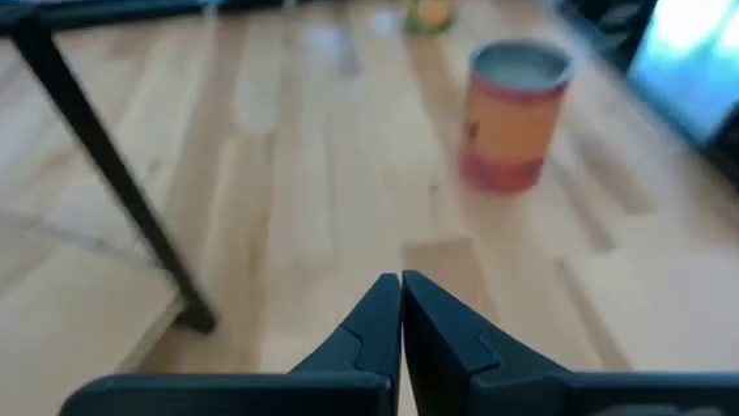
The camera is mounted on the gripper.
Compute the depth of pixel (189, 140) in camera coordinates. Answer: 37.8 centimetres
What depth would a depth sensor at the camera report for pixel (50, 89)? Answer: 12.9 centimetres
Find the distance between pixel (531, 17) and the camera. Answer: 51.2 centimetres
